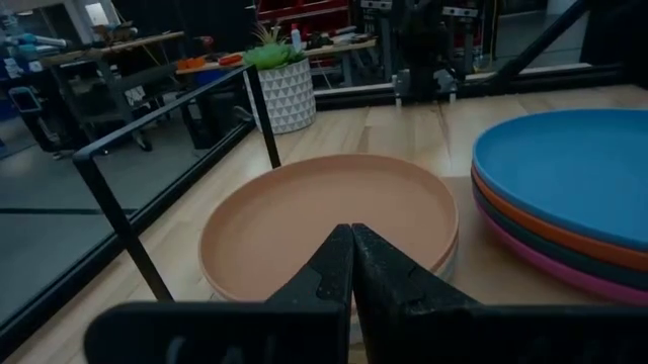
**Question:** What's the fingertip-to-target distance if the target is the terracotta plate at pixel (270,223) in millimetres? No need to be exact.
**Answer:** 188 millimetres

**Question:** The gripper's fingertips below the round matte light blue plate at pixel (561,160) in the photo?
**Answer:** yes

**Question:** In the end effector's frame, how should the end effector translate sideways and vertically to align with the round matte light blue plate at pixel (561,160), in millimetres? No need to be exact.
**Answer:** right by 199 millimetres, down by 23 millimetres

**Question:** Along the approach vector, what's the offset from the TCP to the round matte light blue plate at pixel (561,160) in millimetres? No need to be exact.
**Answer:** 185 millimetres

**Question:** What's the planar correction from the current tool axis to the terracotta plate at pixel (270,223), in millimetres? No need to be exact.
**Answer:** left by 59 millimetres, down by 75 millimetres

